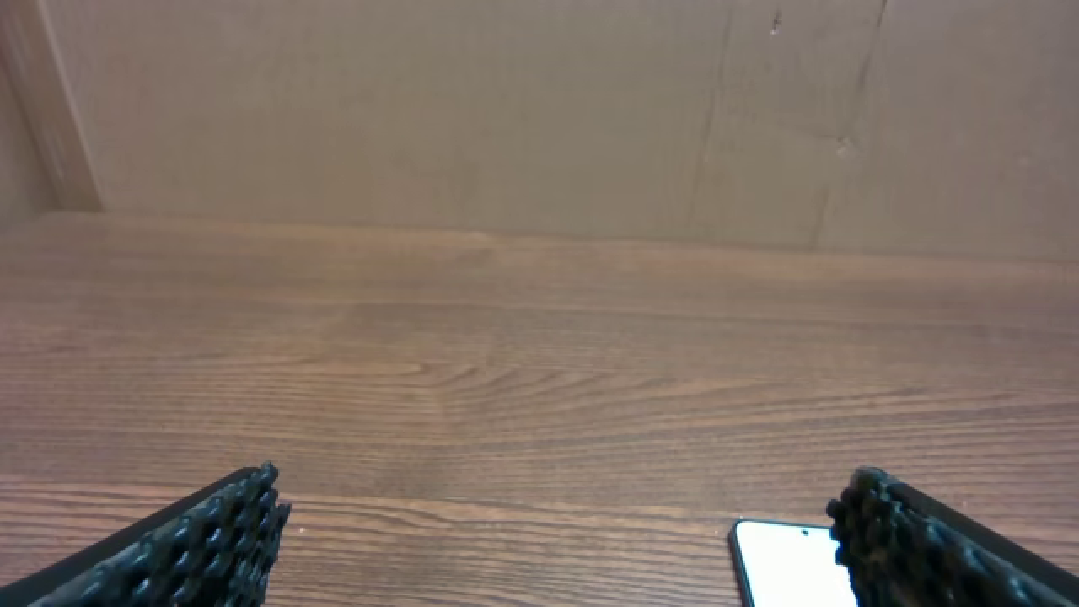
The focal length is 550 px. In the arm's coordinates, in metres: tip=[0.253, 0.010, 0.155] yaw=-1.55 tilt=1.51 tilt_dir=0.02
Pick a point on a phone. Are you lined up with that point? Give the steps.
Phone: at (793, 575)
Going straight down, the gripper lands: below the picture
Offset right in the picture ≈ 0.136 m
Offset up in the picture ≈ 0.101 m
Picture right, in the arm's axes = (cos(yaw), sin(yaw)) = (cos(-1.55), sin(-1.55)) = (0.021, -1.000)
Picture up, in the arm's axes = (-sin(yaw), cos(yaw)) = (1.000, 0.021)
Move = offset right × picture right + offset up × picture up = 0.136 × (0.021, -1.000) + 0.101 × (1.000, 0.021) = (0.104, -0.134) m
Goal = tip + move = (0.253, 0.010) + (0.104, -0.134) = (0.357, -0.124) m
Distance to move = √(0.104² + (-0.134)²) = 0.170 m
Lined up (within 0.02 m)? 0.170 ≥ 0.02, so no
